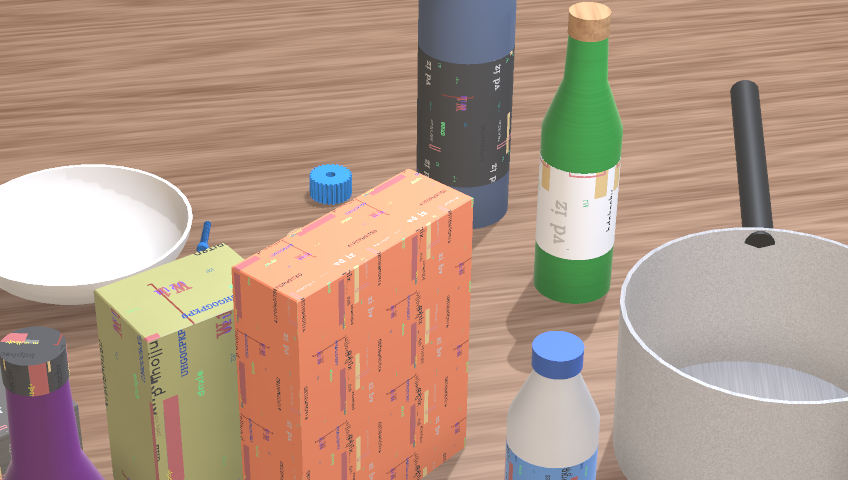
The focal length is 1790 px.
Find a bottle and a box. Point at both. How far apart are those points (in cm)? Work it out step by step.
Bottle: pixel (579, 168), depth: about 130.0 cm
Box: pixel (172, 370), depth: about 108.1 cm
Gap in the image plane: about 29.6 cm
Depth gap = 130.0 - 108.1 = 21.9 cm
Straight-line distance = sqrt(gap in the image plane^2 + depth gap^2) = sqrt(29.6^2 + 21.9^2) = 36.8 cm
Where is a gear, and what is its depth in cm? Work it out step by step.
Pixel: (330, 184)
Edges: (310, 184), (351, 184)
Apparent size = 351 - 310 = 41 px
True size: about 3.4 cm
Depth = focal length * true size / apparent size = 1790 * 3.4 / 41 = 148.4 cm
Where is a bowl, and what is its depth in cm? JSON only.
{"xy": [86, 230], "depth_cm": 143.4}
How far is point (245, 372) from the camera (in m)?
1.077
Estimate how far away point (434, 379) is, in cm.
115.5
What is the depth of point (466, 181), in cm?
142.7
